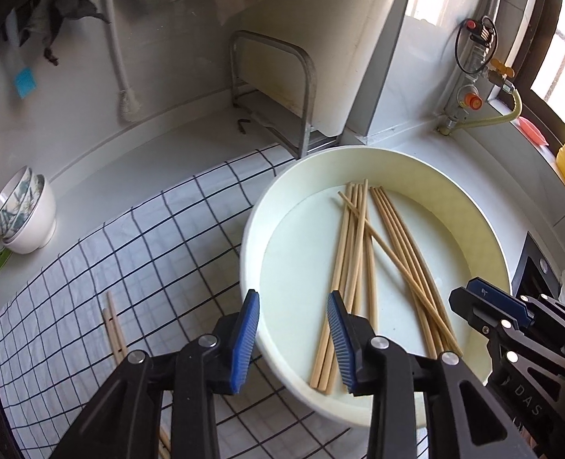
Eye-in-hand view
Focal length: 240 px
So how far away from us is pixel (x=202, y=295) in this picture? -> The camera is 241 millimetres from pixel (x=202, y=295).
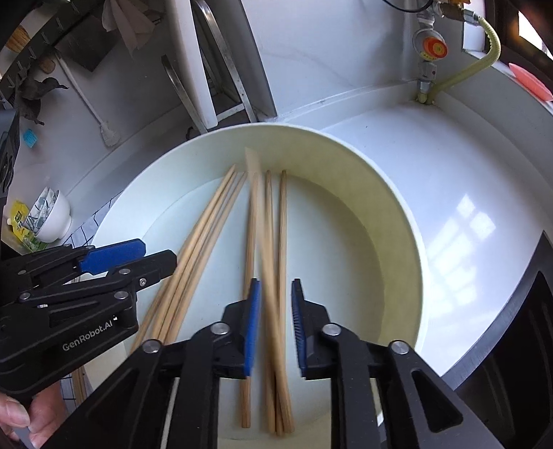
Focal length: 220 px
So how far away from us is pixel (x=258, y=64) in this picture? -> The camera is 210 millimetres from pixel (x=258, y=64).
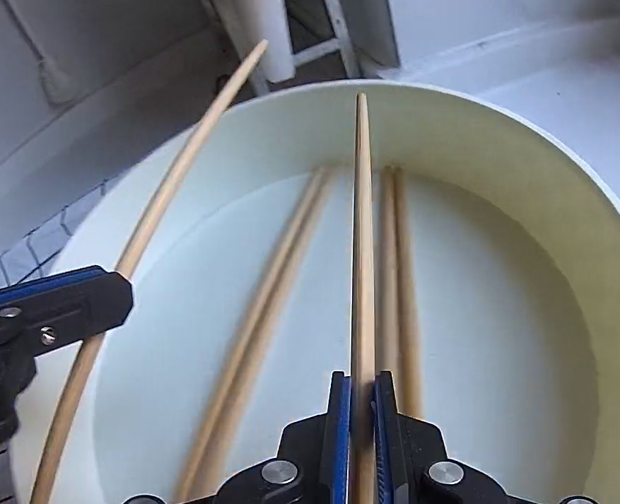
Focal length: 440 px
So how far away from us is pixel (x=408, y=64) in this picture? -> The camera is 286 millimetres from pixel (x=408, y=64).
